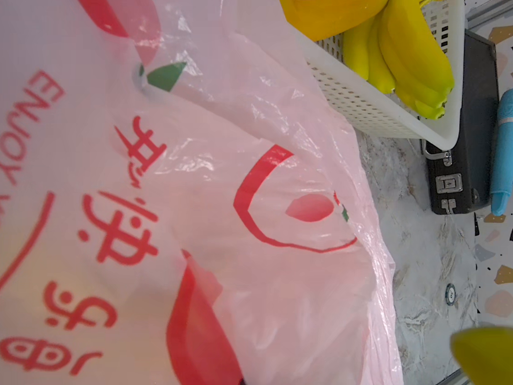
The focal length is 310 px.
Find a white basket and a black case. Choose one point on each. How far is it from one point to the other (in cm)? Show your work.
White basket: pixel (368, 103), depth: about 29.4 cm
Black case: pixel (459, 169), depth: about 51.3 cm
Difference across the image: about 23.1 cm
Depth difference = 51.3 - 29.4 = 21.9 cm
Total distance = sqrt(difference across the image^2 + depth difference^2) = sqrt(23.1^2 + 21.9^2) = 31.8 cm
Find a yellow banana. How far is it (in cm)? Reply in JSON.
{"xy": [359, 44], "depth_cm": 39.5}
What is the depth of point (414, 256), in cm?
52.4
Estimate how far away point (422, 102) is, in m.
0.373
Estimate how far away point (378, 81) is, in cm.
39.7
